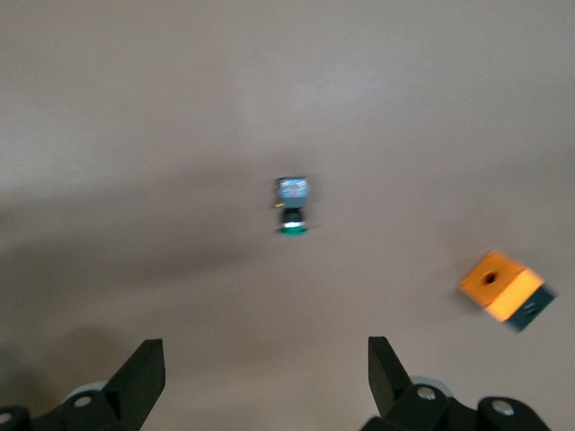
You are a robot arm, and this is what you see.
Q: Quick one: depth of pixel column 381, row 180?
A: It's 0.486 m away.
Q: Estimate the distance between the camera and pixel column 317, row 57.
A: Maybe 0.442 m.
Q: Give the depth of pixel column 162, row 175 relative to the camera.
A: Around 0.470 m.
Q: Looking at this photo, what's the depth of pixel column 99, row 328?
A: Somewhere near 0.520 m.
Q: How far away does pixel column 521, row 264 sit from the point where this was shot?
A: It's about 0.528 m away.
Q: Find which of pixel column 210, row 20 and pixel column 424, row 252 lies farther from the camera.
A: That's pixel column 424, row 252.
Q: Pixel column 317, row 57 and pixel column 162, row 175: distance?
A: Somewhere around 0.257 m.
